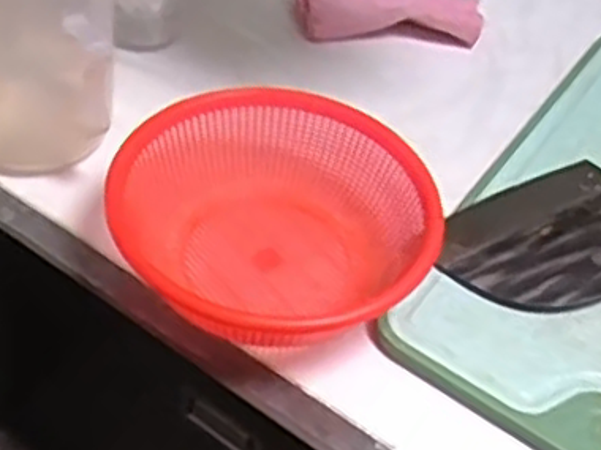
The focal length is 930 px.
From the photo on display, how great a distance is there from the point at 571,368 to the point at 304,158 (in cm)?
20.7

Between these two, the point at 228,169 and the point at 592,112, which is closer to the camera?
the point at 228,169

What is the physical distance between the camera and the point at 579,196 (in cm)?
62.3

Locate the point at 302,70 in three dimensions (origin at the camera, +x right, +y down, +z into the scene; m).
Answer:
(0.002, -0.117, 0.701)

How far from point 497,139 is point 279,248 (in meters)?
0.210

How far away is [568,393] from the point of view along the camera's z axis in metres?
0.508

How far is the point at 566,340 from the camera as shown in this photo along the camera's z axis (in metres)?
0.536

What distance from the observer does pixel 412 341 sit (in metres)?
0.515

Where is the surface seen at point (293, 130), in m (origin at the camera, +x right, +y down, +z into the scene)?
(-0.005, -0.061, 0.596)

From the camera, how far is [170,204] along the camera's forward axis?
56.1 cm

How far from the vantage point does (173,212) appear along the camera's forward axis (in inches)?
22.05

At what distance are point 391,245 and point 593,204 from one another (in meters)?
0.149

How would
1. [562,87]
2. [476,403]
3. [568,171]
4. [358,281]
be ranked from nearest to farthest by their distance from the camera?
[476,403]
[358,281]
[568,171]
[562,87]

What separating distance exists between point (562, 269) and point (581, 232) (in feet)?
0.144

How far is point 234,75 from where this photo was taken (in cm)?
68.6

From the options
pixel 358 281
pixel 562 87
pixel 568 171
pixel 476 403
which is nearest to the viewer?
pixel 476 403

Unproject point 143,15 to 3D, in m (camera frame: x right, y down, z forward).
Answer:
(-0.112, -0.149, 0.652)

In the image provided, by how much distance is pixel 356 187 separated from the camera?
0.587 m

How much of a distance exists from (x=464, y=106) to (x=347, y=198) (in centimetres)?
16.3

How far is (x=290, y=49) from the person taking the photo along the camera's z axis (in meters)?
0.713

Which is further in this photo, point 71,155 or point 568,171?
point 568,171

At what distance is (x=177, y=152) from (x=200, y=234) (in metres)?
0.054

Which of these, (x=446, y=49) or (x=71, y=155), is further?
(x=446, y=49)
